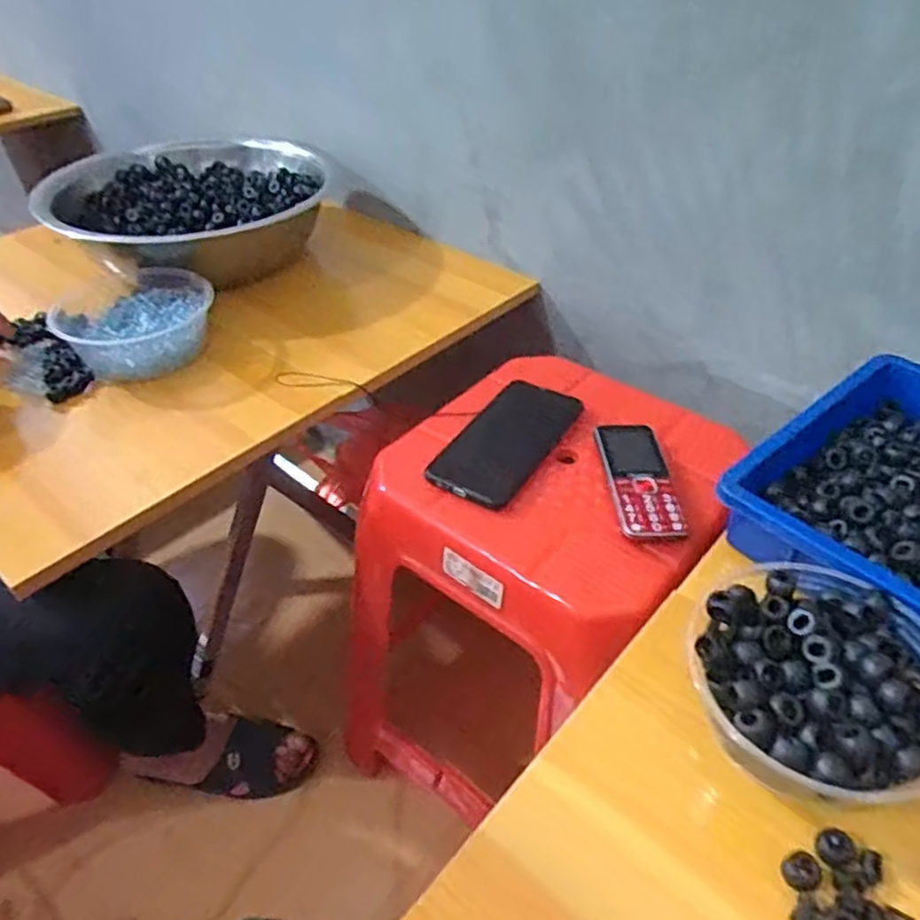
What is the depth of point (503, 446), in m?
0.621
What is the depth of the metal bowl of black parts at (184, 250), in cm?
82.4
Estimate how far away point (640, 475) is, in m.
0.575
